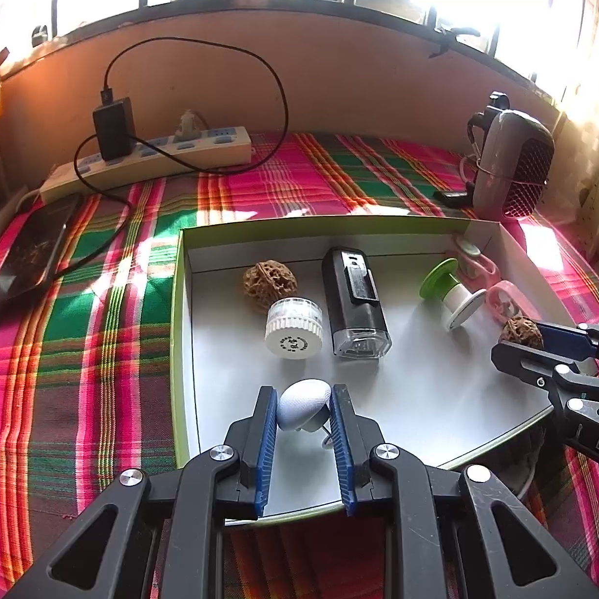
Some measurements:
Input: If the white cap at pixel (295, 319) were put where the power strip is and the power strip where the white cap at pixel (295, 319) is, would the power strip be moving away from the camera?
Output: no
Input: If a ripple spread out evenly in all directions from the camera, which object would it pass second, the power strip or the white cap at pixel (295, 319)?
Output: the power strip
